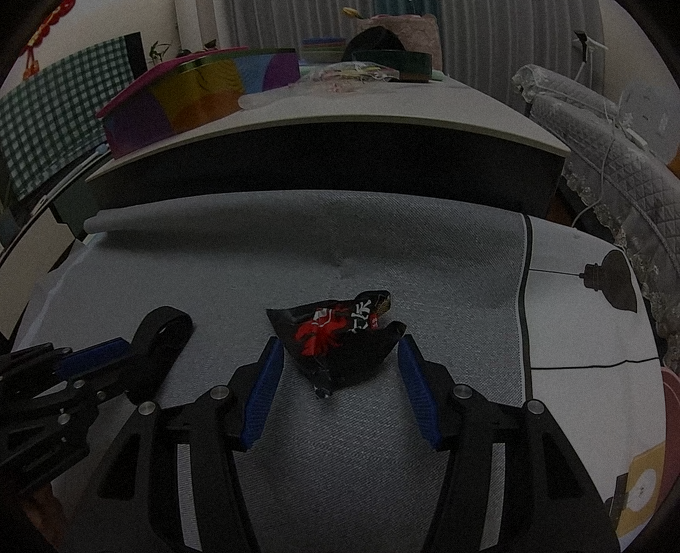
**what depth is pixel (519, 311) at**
13.7 cm

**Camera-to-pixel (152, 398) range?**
12.4 cm

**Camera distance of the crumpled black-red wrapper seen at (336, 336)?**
12.3 cm

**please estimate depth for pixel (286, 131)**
15.4 cm

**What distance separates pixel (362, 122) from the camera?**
13.8 cm

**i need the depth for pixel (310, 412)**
11.9 cm

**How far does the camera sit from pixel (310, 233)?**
17.1 cm

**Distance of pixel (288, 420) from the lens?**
11.7 cm

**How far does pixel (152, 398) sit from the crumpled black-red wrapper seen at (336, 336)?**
13.1 cm

